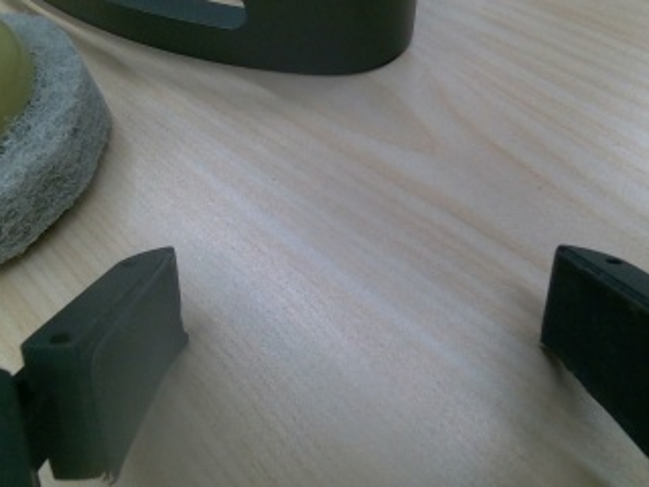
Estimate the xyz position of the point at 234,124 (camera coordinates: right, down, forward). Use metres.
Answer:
(-0.027, -0.035, 0.132)

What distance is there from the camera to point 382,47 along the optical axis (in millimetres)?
138

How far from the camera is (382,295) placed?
0.106 metres

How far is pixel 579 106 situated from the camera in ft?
0.439

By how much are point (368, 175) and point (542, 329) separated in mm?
58

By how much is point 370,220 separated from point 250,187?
34mm

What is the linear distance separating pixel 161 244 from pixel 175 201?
1.3cm

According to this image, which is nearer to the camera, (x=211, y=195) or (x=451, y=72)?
(x=211, y=195)

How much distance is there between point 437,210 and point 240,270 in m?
0.053

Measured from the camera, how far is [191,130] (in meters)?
0.131

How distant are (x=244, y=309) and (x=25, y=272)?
57 millimetres

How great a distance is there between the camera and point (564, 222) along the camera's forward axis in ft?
0.376

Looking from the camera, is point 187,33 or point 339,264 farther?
point 187,33

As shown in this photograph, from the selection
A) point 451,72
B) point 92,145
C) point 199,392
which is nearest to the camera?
point 199,392

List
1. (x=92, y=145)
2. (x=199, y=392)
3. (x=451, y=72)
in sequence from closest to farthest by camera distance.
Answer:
(x=199, y=392) < (x=92, y=145) < (x=451, y=72)

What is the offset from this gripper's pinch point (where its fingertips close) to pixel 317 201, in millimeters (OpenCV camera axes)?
(-10, -18, 6)

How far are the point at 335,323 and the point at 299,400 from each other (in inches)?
0.74

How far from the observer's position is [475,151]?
0.126 meters

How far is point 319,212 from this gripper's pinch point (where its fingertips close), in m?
0.018

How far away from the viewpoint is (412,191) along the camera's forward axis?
0.120 meters

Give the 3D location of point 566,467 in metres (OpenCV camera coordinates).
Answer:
(0.049, 0.045, 0.088)

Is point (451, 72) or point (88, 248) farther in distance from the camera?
point (451, 72)

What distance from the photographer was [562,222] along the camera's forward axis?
0.115 metres

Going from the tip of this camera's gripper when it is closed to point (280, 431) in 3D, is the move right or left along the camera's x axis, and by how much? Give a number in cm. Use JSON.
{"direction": "left", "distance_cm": 1.7}

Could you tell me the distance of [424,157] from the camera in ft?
0.411

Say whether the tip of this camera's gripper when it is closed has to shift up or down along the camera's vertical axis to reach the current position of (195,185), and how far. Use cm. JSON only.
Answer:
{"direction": "up", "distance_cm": 2.2}

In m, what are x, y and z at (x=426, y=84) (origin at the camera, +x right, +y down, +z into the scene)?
(0.032, -0.050, 0.139)
